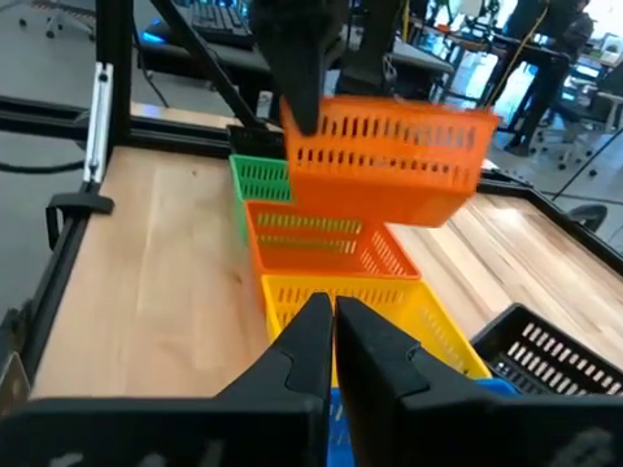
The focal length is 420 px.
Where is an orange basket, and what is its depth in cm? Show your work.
Position in the image: (384, 167)
Edges: (287, 151), (479, 170)
Size in the image = sqrt((479 - 287)^2 + (170 - 151)^2) = 193 px
True size ≈ 13.2 cm
Distance = focal length * true size / size in the image = 420 * 13.2 / 193 = 28.7 cm
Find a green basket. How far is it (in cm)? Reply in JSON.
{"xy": [261, 174], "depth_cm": 51.5}
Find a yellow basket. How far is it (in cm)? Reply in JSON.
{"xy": [405, 302], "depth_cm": 37.7}
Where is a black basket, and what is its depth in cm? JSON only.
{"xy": [531, 354], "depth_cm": 38.6}
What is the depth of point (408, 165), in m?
0.287
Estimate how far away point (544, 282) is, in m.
0.545
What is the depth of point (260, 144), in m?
0.580
